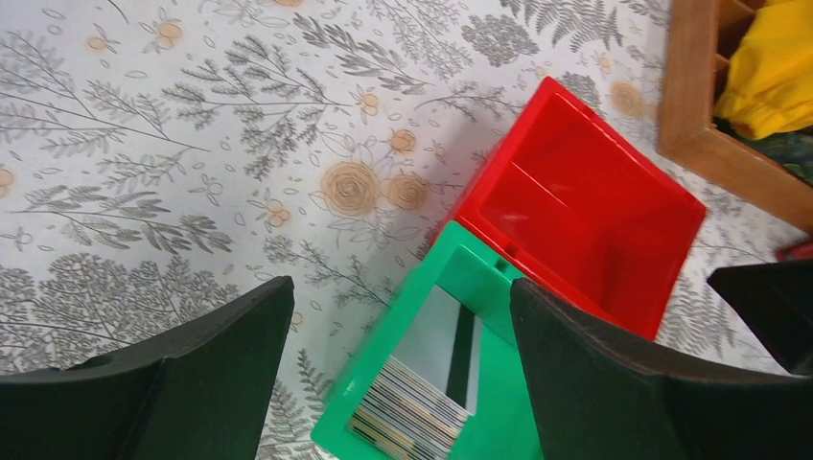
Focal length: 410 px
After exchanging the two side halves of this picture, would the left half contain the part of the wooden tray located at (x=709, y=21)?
yes
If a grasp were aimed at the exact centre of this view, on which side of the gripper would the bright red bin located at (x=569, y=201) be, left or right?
right
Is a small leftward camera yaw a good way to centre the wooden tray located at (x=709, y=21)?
no
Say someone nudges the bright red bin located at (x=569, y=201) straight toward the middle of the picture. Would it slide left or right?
left
